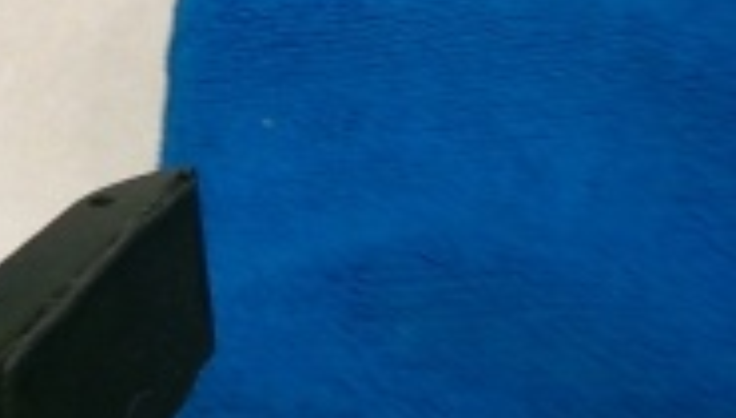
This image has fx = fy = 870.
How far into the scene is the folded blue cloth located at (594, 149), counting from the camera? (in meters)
Roughly 0.157 meters
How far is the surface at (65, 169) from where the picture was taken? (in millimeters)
Roughly 203 millimeters
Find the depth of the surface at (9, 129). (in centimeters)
Roughly 21.3 centimeters
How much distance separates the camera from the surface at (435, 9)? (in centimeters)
Roughly 18.2 centimeters
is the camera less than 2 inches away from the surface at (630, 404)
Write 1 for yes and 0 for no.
0
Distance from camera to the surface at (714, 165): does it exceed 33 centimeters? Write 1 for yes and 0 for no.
0
